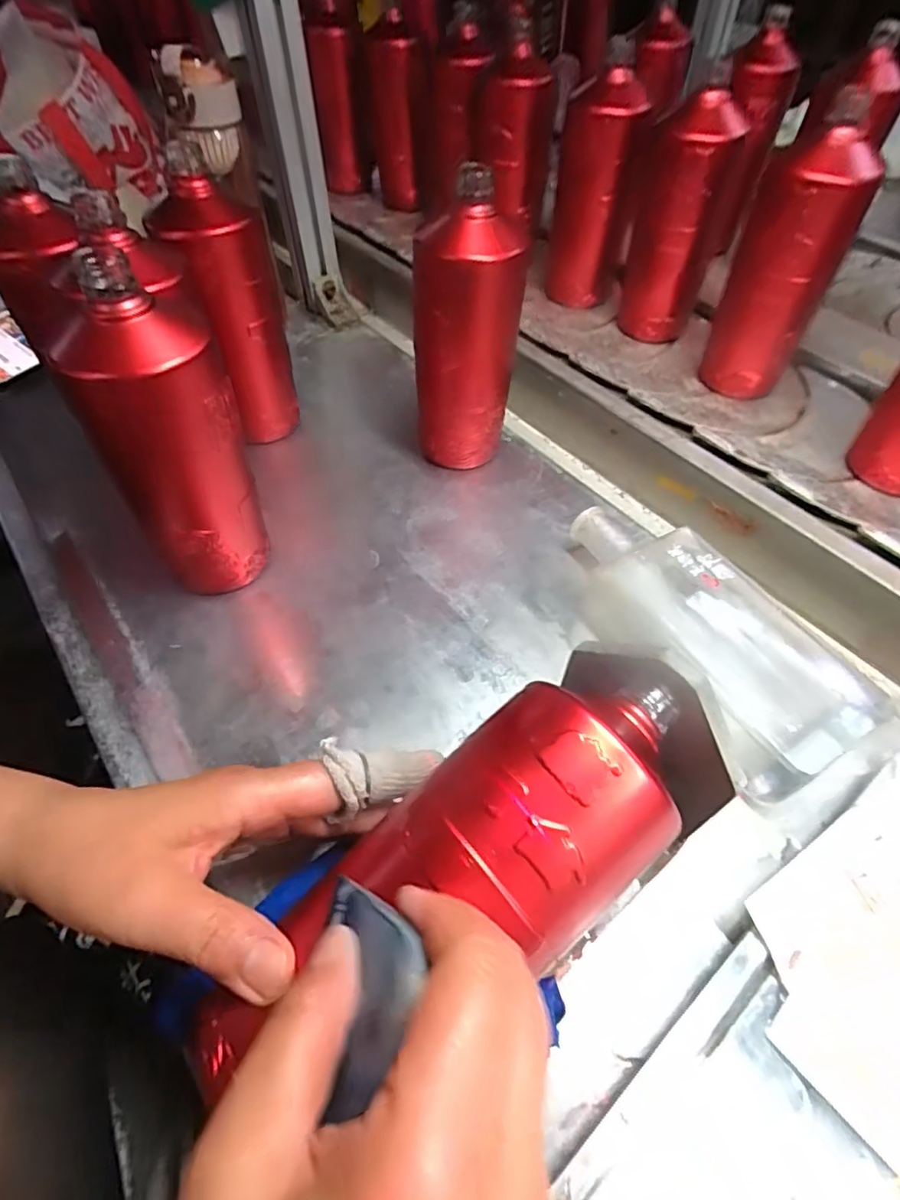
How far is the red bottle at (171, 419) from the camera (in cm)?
37.1
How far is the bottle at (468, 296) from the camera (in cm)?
45.5
